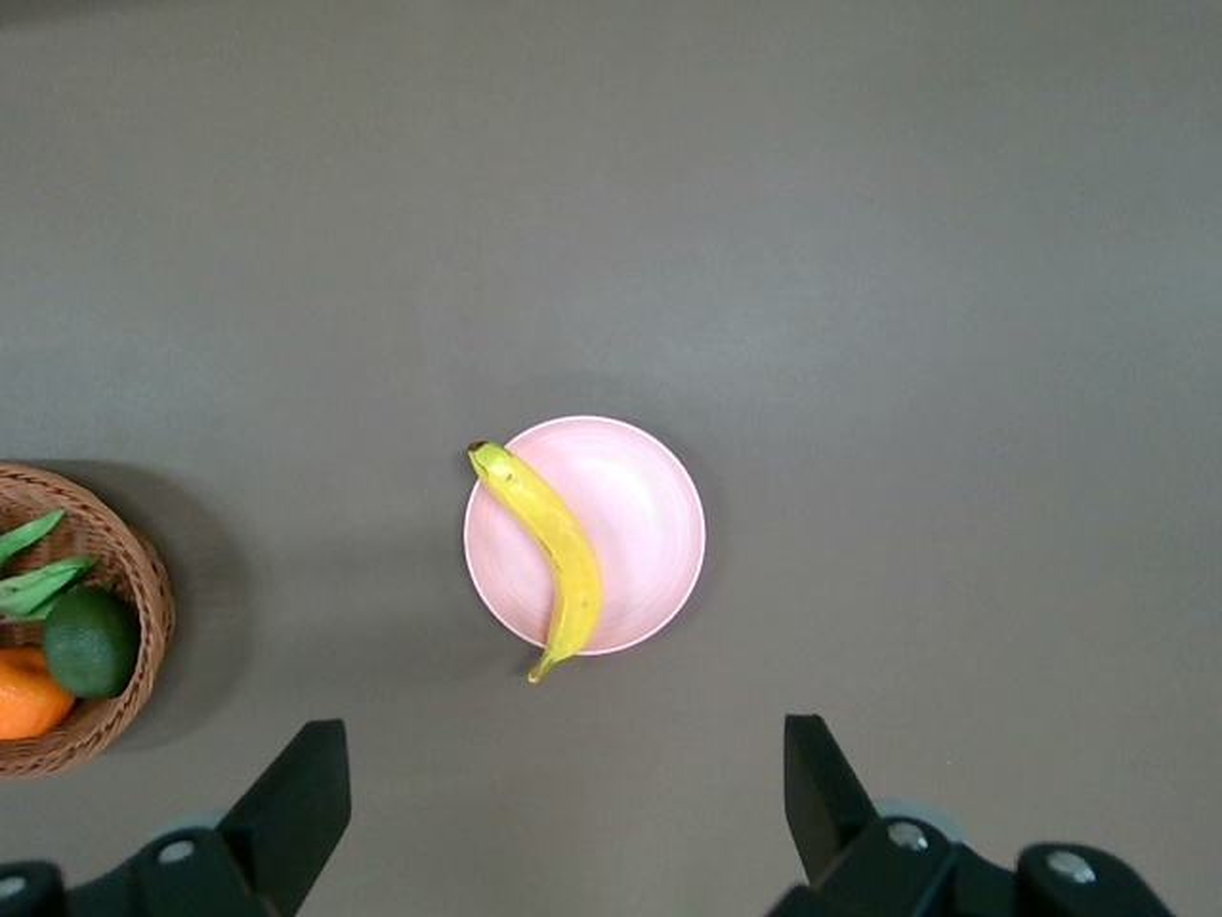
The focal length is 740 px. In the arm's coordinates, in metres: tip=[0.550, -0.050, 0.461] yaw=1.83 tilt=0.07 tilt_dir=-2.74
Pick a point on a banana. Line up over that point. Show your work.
Banana: pixel (506, 476)
Spot straight below the gripper: (603, 507)
Offset right in the image ≈ -0.074 m
Offset up in the image ≈ 0.030 m
Image right, in the arm's axes = (cos(yaw), sin(yaw)) = (cos(1.83), sin(1.83)) = (-0.256, 0.967)
Image up, in the arm's axes = (-sin(yaw), cos(yaw)) = (-0.967, -0.256)
Move = offset right * image right + offset up * image up = -0.074 * (-0.256, 0.967) + 0.030 * (-0.967, -0.256) = (-0.010, -0.079) m
Goal = tip + move = (0.550, -0.050) + (-0.010, -0.079) = (0.540, -0.129) m
Length of the move = sqrt((-0.010)^2 + (-0.079)^2) = 0.080 m
Lined up to begin with (within 0.02 m)? 0.080 >= 0.02, so no
